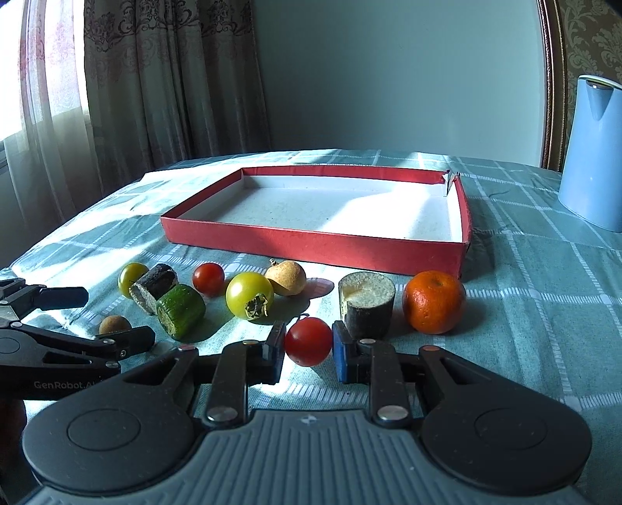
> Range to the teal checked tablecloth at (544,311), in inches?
6.5 in
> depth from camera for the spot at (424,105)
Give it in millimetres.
916 mm
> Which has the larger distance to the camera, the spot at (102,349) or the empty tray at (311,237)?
the empty tray at (311,237)
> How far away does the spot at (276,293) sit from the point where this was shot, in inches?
8.5 in
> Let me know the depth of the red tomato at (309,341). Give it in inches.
4.8 in
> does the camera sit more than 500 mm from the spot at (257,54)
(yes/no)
yes
